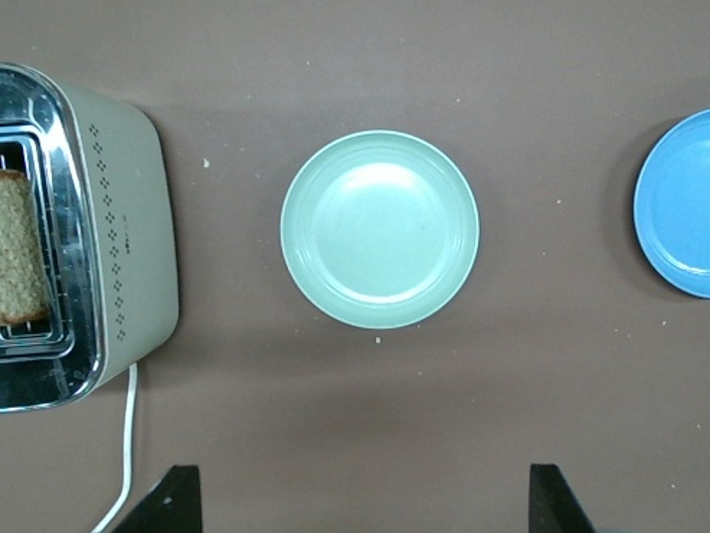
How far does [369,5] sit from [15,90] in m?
0.32

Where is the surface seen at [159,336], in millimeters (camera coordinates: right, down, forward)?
(-185, 66, 547)

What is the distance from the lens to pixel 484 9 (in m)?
0.55

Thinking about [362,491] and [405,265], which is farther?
[362,491]

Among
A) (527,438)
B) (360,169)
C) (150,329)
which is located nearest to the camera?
(150,329)

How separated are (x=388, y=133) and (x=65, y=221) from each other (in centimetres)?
29.2

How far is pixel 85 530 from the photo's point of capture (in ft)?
2.08

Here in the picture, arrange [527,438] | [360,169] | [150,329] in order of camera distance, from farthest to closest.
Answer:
[527,438]
[360,169]
[150,329]

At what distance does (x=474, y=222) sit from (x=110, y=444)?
1.493 feet

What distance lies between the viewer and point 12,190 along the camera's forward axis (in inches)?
15.89

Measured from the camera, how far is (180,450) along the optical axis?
0.62 metres

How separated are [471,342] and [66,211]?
0.40 metres

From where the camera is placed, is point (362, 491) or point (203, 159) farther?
point (362, 491)

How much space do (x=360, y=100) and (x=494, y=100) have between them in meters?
0.14

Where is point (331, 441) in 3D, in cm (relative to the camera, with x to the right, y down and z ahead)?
(-2.4, 19.1, 61.3)

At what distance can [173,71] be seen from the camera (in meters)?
0.57

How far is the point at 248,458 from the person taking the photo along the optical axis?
0.62 meters

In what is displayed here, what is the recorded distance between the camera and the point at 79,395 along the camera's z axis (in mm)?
433

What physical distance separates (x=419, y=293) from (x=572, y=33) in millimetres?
308

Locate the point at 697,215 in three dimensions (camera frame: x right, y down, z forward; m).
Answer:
(0.362, -0.054, 0.558)

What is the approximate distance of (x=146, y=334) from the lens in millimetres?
507

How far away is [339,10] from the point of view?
21.89 inches
